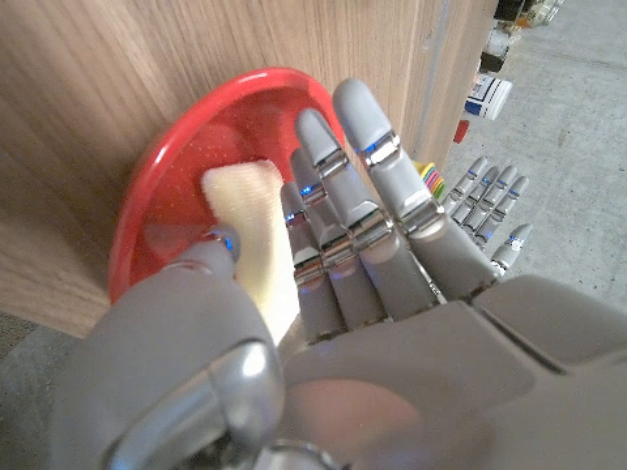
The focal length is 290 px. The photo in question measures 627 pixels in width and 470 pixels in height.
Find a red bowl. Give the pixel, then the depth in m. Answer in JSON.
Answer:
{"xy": [167, 157], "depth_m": 0.110}

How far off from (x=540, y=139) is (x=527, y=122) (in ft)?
0.303

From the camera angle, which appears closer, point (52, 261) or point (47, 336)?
point (52, 261)

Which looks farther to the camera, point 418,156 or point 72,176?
point 418,156

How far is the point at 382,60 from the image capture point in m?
0.297

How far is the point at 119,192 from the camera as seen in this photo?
0.143m

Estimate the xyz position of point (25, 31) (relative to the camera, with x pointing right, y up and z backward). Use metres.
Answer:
(-0.096, 0.062, -0.097)

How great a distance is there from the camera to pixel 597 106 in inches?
45.72

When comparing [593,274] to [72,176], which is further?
[593,274]

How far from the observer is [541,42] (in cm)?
141.0

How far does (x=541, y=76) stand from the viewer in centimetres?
129.5

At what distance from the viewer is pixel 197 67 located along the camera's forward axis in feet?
0.491

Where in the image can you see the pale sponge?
(246, 227)

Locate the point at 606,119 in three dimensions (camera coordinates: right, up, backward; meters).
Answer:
(1.082, 0.390, -1.120)

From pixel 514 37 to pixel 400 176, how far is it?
1538mm

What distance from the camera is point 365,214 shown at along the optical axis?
4.32 inches

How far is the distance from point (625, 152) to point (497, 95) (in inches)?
20.69

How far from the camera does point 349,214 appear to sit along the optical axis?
0.112 meters

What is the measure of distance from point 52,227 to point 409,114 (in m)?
0.426
